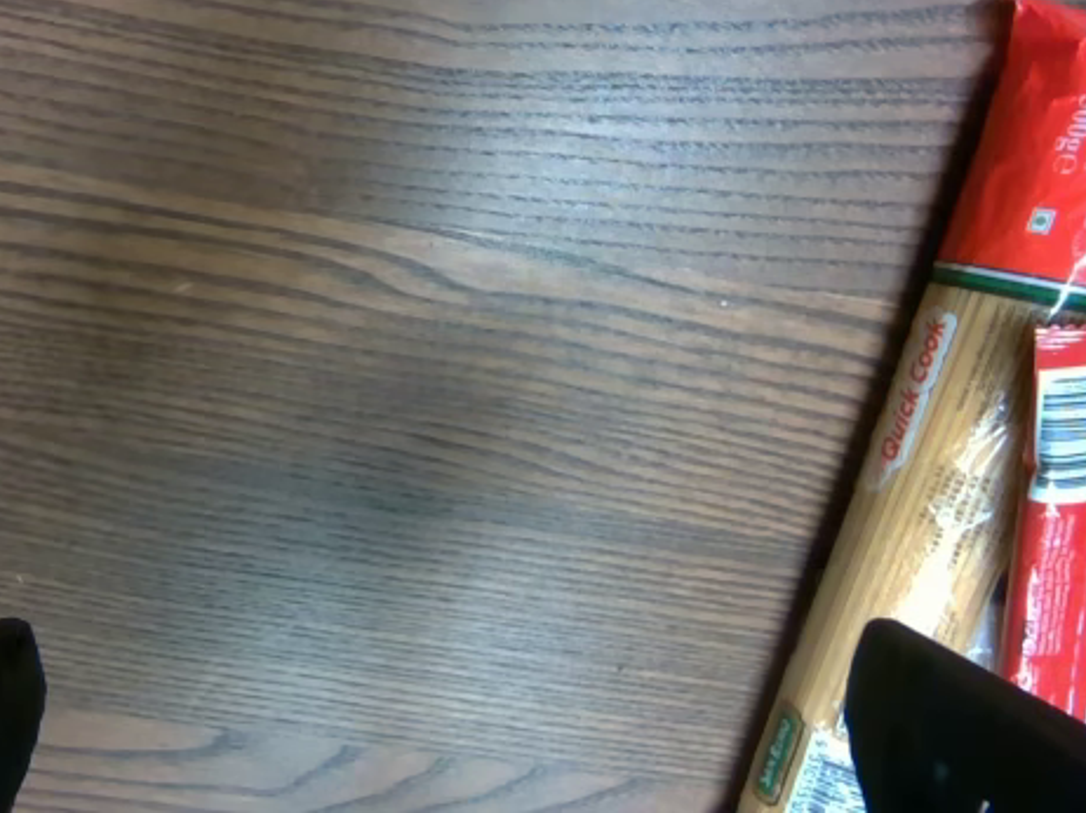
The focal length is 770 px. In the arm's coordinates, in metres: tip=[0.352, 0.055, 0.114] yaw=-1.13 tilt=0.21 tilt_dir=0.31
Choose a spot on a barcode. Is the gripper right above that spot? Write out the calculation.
Barcode: at (1075, 391)
Spot straight below the gripper: (418, 406)
Gap right in the picture ≈ 0.151 m
Gap up in the picture ≈ 0.016 m
Picture right, in the arm's axes = (cos(yaw), sin(yaw)) = (cos(-1.13), sin(-1.13)) = (0.427, -0.904)
Picture up, in the arm's axes = (-sin(yaw), cos(yaw)) = (0.904, 0.427)
Move = gap right · picture right + gap up · picture up = 0.151 · (0.427, -0.904) + 0.016 · (0.904, 0.427) = (0.079, -0.130) m
Target = tip + move = (0.352, 0.055) + (0.079, -0.130) = (0.431, -0.075) m
Length of the move = √(0.079² + (-0.130)²) = 0.152 m
Lined up (within 0.02 m)? 0.152 ≥ 0.02, so no
